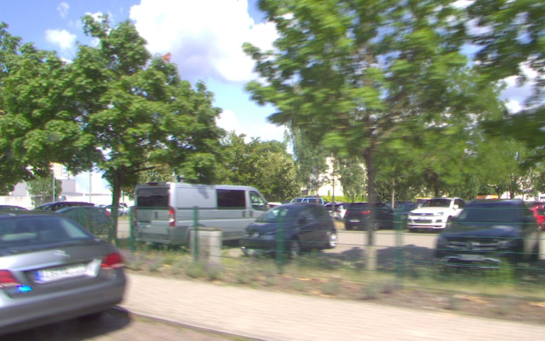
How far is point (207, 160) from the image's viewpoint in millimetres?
14584

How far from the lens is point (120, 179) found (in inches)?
631

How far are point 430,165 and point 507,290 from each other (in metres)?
15.5

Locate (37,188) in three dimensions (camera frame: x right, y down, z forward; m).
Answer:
(-28.31, 2.23, 59.87)

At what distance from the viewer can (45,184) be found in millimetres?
60177

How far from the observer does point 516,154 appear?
71.9 feet

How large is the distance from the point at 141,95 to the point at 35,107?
11.6 ft

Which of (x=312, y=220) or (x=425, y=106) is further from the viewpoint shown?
(x=425, y=106)

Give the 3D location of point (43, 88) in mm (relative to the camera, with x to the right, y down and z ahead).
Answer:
(-6448, -2210, 14184)

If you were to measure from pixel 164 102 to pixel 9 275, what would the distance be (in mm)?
10002

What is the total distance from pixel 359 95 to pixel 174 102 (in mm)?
8999

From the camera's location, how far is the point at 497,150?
23.2 m

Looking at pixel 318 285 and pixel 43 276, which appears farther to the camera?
pixel 318 285

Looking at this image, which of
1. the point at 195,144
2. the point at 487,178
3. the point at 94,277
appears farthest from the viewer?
the point at 487,178

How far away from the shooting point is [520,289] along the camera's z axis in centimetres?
710

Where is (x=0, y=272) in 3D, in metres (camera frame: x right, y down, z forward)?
(-2.70, 1.00, 4.91)

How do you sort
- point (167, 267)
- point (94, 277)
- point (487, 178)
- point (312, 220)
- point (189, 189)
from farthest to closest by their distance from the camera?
point (487, 178) → point (189, 189) → point (167, 267) → point (312, 220) → point (94, 277)

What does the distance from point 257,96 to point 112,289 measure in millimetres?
4311

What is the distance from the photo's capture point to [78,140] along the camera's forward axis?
1346cm

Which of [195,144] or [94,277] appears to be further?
[195,144]

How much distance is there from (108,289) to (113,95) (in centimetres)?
912

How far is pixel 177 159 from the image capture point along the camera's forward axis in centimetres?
1624

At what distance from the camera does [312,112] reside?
24.9 ft
